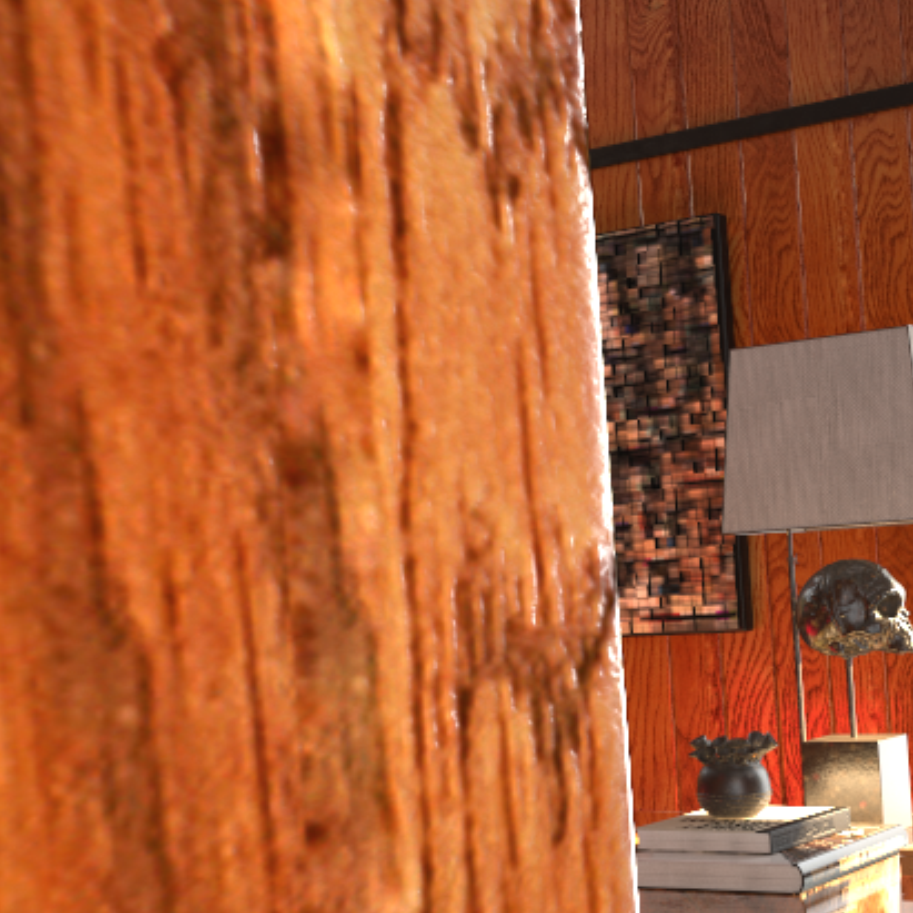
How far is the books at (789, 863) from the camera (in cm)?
265.2
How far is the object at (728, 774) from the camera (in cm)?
268.2
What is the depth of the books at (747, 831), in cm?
266.5
